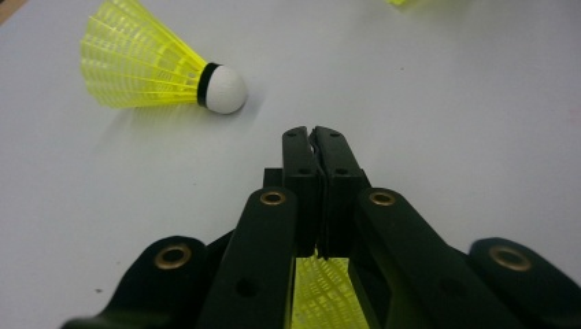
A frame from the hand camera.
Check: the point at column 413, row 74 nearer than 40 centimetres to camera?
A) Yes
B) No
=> A) Yes
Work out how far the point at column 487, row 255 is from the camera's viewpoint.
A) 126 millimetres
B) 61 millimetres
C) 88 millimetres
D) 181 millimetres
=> B) 61 millimetres
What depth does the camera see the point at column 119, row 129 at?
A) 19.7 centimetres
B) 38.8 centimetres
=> A) 19.7 centimetres
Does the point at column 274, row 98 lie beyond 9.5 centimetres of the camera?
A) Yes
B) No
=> A) Yes
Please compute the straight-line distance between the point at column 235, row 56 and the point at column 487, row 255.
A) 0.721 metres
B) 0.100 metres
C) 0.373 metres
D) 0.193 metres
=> D) 0.193 metres
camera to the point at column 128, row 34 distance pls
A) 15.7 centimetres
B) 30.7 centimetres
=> A) 15.7 centimetres
